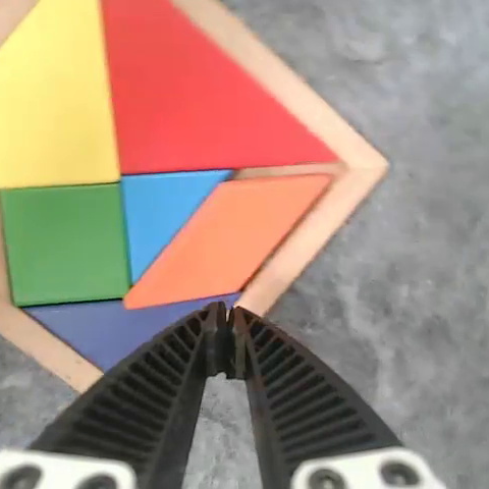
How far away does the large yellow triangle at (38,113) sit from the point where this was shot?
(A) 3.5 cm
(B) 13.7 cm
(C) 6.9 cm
(B) 13.7 cm
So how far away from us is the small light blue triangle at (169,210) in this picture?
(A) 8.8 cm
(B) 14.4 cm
(B) 14.4 cm
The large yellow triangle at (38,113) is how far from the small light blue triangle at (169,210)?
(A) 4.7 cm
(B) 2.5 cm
(A) 4.7 cm
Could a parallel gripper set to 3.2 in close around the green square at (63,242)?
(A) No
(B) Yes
(B) Yes
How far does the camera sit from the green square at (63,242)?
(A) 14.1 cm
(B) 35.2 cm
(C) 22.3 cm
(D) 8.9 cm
(A) 14.1 cm
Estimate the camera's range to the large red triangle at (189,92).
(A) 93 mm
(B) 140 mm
(B) 140 mm
